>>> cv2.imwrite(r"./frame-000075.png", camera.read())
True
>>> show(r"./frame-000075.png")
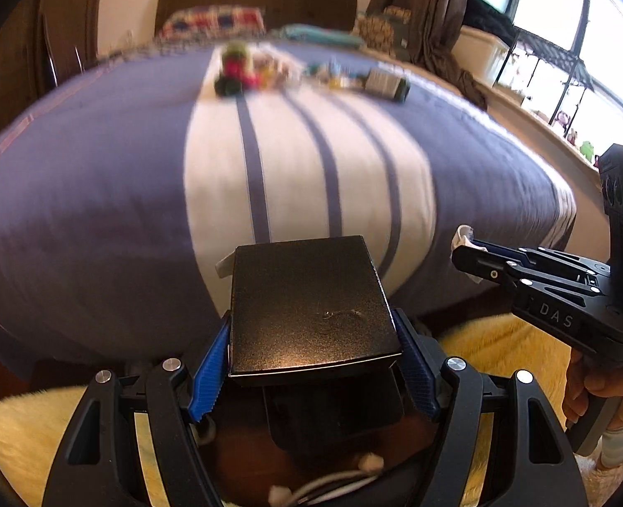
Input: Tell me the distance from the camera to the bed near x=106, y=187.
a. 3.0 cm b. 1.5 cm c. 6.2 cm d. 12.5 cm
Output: d.
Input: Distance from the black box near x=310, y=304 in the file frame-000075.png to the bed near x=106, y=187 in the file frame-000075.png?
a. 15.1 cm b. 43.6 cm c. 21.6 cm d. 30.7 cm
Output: a.
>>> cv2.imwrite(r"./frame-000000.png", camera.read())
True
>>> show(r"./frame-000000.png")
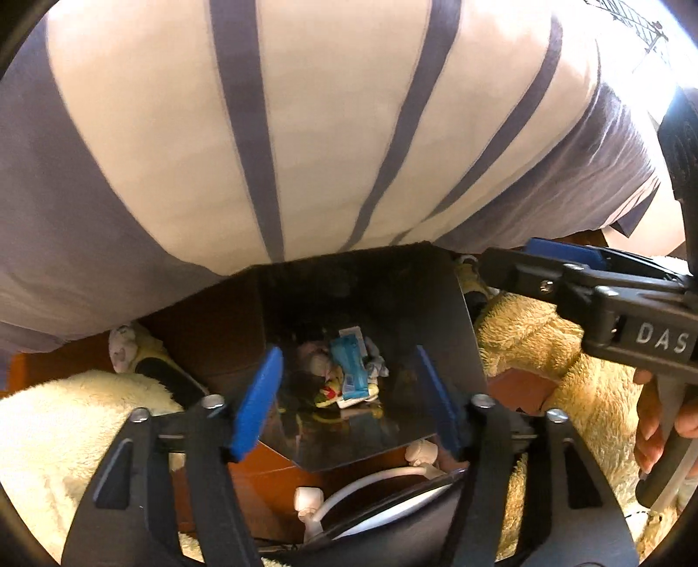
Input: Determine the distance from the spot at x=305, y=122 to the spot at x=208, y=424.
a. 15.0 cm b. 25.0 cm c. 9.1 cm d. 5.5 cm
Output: c.
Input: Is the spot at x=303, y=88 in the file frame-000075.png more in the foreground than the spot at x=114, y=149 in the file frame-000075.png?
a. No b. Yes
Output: a.
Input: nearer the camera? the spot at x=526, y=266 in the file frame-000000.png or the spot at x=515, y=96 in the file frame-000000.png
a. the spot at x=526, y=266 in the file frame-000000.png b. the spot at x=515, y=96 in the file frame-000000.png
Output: b.
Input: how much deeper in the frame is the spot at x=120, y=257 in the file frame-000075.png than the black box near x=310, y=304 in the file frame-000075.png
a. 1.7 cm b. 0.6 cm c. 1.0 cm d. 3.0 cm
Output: d.
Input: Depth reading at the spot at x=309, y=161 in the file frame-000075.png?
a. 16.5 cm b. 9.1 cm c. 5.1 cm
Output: a.
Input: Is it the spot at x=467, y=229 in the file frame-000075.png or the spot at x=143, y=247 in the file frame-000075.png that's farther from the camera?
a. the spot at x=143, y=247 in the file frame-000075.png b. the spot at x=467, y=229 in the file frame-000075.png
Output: b.
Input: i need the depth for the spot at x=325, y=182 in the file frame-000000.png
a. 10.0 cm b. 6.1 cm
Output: a.
